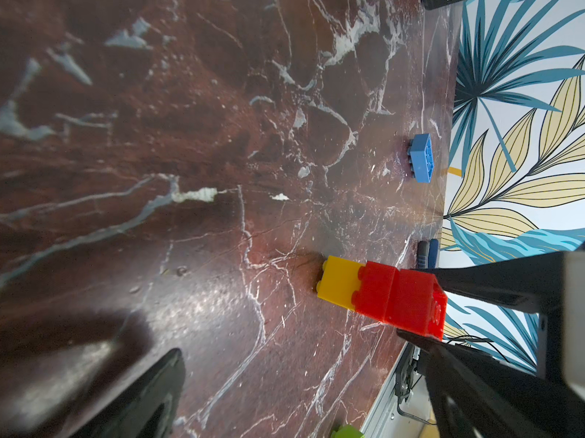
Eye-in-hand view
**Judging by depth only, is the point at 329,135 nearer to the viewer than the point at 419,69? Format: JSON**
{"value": true}

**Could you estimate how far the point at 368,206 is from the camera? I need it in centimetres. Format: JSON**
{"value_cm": 25.8}

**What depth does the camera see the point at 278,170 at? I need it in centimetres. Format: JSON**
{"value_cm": 15.0}

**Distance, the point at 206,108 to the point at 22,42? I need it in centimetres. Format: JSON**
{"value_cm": 5.4}

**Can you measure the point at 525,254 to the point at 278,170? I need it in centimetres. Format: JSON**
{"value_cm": 74.5}

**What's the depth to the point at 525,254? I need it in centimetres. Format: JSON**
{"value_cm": 58.6}

